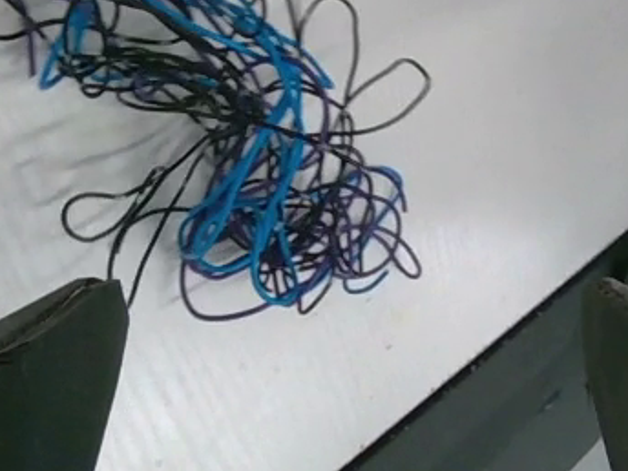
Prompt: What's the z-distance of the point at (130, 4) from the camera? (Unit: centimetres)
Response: 21.7 centimetres

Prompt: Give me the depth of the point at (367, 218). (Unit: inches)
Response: 11.8 inches

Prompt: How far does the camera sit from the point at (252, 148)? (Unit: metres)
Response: 0.248 metres

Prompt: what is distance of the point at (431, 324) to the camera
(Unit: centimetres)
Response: 35.2 centimetres

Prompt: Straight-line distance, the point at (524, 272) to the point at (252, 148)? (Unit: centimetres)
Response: 18.9 centimetres

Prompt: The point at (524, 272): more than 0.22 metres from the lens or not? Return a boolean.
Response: True

